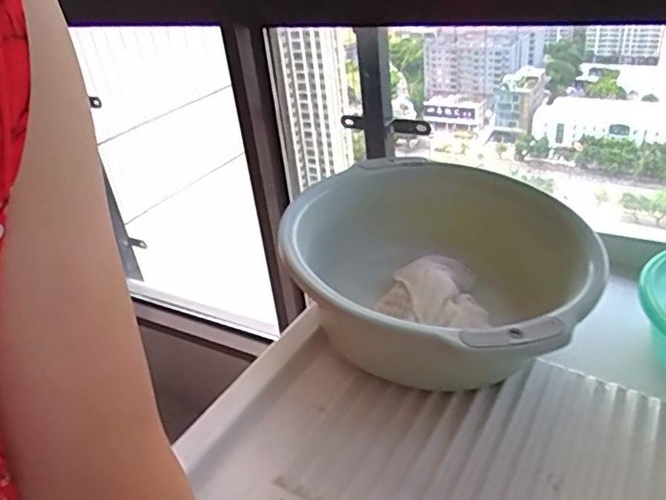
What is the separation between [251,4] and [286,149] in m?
0.256

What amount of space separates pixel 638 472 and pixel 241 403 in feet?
1.178

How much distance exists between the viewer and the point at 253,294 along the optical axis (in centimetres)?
133.8

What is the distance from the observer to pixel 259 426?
537mm

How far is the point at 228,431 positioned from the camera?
0.534m

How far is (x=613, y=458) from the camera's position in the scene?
0.512 meters

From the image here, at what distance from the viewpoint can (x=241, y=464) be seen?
1.669ft

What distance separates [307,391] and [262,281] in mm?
788

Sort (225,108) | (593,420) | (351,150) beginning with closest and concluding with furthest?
(593,420) → (351,150) → (225,108)

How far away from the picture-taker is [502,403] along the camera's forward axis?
1.814 ft

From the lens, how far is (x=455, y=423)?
534 millimetres

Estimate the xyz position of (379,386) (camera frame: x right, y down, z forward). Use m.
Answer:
(0.045, 0.131, 0.558)

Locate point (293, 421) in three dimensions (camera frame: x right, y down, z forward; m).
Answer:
(-0.037, 0.161, 0.542)

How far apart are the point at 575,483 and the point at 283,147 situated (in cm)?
75.2

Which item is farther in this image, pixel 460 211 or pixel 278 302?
pixel 278 302

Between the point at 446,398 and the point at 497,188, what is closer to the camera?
the point at 446,398

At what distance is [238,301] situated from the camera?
134.6 cm

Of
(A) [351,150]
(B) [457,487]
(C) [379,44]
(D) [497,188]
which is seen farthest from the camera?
(A) [351,150]

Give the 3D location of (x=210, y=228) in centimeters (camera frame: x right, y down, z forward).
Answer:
(-29.0, -5.0, 136.9)

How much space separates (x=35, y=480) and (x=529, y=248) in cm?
53.7

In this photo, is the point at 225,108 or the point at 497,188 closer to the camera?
the point at 497,188

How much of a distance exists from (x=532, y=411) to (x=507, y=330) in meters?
0.130

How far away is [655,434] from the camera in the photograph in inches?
20.89
